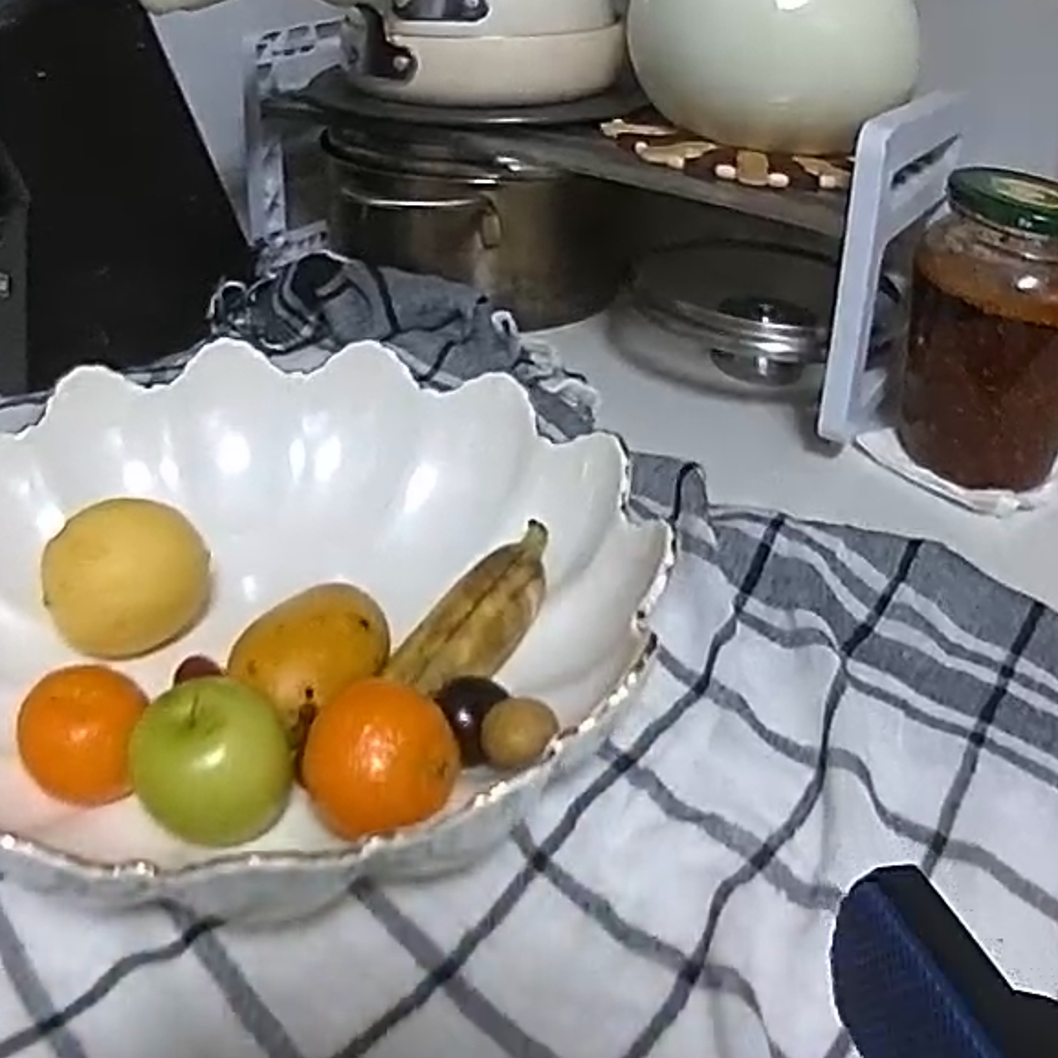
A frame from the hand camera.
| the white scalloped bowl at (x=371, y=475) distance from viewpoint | 0.471 meters |
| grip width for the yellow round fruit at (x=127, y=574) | 0.060 meters |
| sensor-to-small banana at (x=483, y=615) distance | 0.379 meters |
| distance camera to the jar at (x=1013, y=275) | 0.454 meters |
